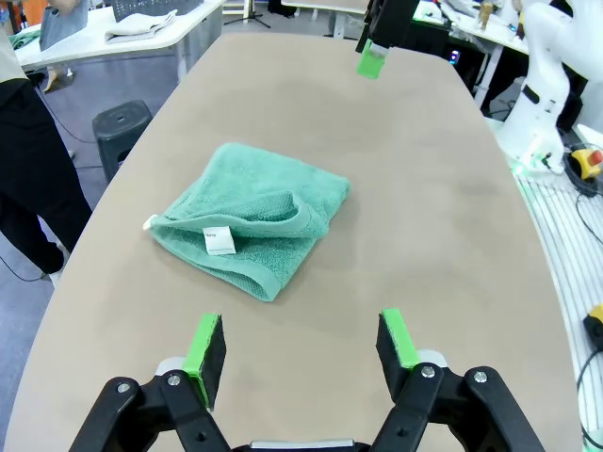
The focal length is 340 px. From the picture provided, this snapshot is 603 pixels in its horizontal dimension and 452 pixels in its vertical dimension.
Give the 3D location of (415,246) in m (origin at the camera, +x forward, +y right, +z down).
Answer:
(0.379, 0.132, 0.015)

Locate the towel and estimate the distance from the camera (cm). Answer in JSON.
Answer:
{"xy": [250, 215], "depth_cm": 37.0}

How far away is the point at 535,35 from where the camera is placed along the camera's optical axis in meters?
0.546

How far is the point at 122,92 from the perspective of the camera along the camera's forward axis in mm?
2254

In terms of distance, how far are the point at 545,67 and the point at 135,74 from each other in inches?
112.99

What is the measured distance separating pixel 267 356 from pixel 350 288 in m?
0.108

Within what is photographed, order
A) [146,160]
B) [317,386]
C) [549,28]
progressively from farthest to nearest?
[549,28] → [146,160] → [317,386]

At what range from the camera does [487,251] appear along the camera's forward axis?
381 mm

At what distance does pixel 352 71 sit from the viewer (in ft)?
2.143

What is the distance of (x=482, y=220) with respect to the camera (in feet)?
1.356

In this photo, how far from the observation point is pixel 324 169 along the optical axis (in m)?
0.448

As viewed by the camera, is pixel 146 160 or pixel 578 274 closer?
pixel 146 160

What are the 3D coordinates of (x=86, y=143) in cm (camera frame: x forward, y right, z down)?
(186.2, -138.4, -57.8)

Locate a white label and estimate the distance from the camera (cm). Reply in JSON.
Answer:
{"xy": [219, 240], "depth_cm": 34.5}

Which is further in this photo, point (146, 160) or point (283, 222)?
point (146, 160)

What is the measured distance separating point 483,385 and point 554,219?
2.490ft

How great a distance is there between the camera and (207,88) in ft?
1.881

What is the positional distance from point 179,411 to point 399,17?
308mm

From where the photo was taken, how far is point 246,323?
31.0cm
